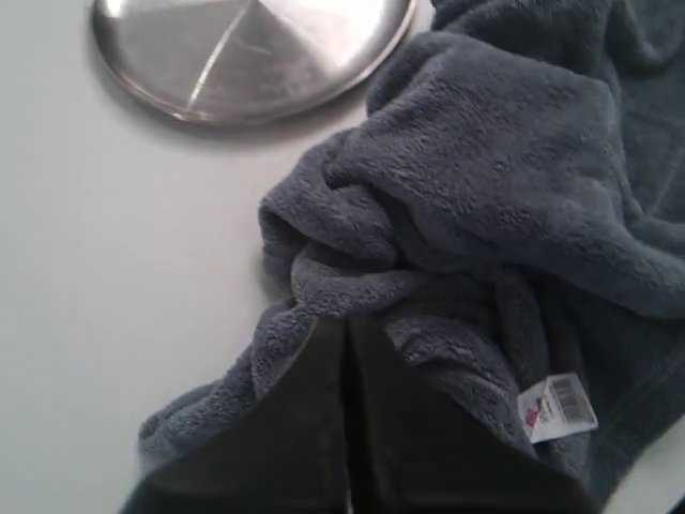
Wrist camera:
Query: So is the towel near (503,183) left of the fingers, or right of them?
Result: Going by the photo, right.
Query: How far apart sideways are the gripper tips and the white label tag, and in what direction? (Unit: cm)
Result: Best guess: 11.4 cm right.
Query: Is the plate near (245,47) within a radius of 70 cm around the gripper fingertips?
Result: yes
Query: How far must I push the gripper forward so the fingertips line up with the white label tag? (Unit: cm)
Result: Approx. 13.3 cm.
Query: depth of the towel
(Unit: cm)
Result: Around 27.1 cm.
